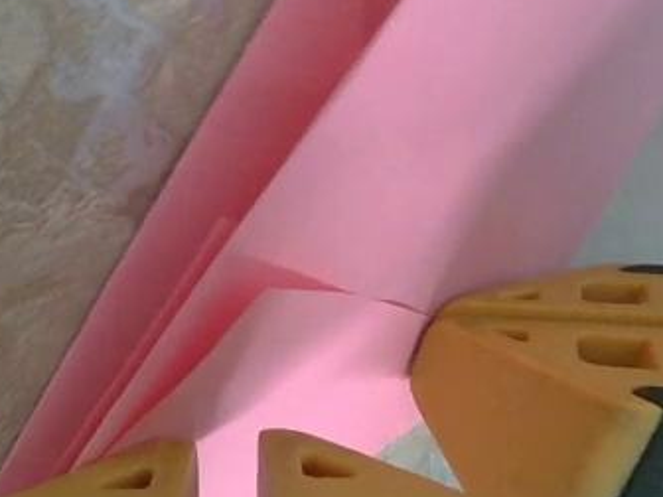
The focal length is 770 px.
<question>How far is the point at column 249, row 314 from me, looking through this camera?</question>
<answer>Close to 9.8 cm.</answer>
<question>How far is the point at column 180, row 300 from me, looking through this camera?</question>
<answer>Close to 9.3 cm.</answer>
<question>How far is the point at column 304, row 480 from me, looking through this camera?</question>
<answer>Close to 7.9 cm.</answer>
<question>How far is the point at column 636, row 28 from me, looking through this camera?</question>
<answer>Close to 12.4 cm.</answer>
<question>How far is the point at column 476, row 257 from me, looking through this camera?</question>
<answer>Close to 13.1 cm.</answer>
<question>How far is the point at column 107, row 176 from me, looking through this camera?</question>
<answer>Close to 8.1 cm.</answer>
